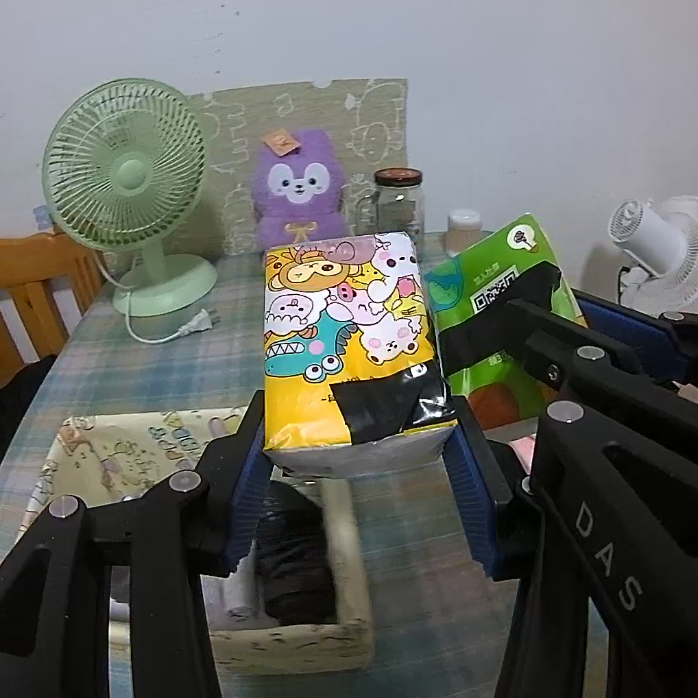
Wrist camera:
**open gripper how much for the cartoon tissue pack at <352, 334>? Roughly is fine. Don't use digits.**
five centimetres

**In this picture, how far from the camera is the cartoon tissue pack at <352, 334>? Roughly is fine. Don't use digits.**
twelve centimetres

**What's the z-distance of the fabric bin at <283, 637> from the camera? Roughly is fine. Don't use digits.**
thirteen centimetres

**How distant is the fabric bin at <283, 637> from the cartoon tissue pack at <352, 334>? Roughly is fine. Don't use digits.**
fourteen centimetres

